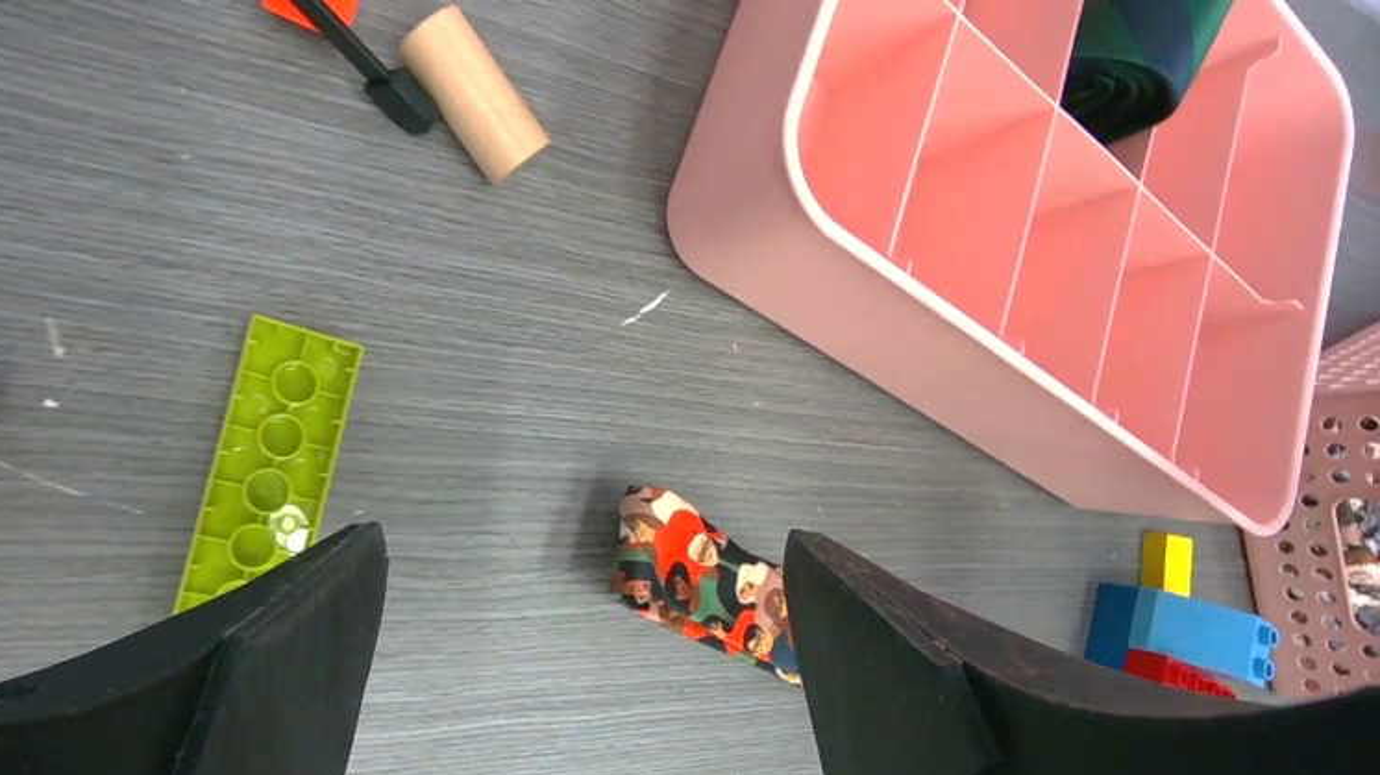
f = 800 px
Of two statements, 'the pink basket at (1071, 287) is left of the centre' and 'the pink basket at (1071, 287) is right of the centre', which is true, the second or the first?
the second

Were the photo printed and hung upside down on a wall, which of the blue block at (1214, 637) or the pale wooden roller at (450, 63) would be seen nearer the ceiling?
the blue block

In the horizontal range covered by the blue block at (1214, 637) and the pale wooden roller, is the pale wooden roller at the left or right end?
left

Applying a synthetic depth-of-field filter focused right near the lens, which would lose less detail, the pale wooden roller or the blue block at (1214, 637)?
the pale wooden roller

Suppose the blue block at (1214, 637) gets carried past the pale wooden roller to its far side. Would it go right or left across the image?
left

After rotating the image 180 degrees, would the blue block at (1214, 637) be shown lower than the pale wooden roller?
no

